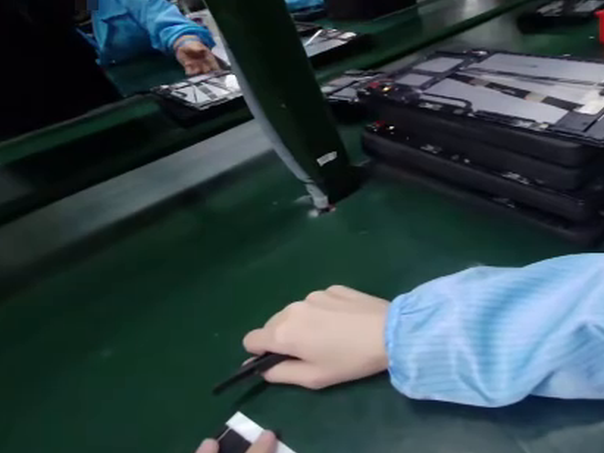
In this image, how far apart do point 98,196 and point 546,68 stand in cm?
57.6

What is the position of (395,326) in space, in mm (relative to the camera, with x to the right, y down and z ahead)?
(59, 78, 294)

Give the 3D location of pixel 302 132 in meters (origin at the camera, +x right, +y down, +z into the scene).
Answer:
(0.001, -0.112, 0.408)

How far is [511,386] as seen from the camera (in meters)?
0.246

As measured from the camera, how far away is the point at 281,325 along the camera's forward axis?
1.056ft

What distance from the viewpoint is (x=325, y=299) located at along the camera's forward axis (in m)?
0.332

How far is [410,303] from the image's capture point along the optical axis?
11.72 inches

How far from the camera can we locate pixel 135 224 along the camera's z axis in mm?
579

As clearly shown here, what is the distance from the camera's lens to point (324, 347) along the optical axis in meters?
0.307

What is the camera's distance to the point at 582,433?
24.9 cm

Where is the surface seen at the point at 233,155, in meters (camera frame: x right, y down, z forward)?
(-0.091, -0.136, 0.668)

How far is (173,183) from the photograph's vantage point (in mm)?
633

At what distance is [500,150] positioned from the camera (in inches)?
12.69
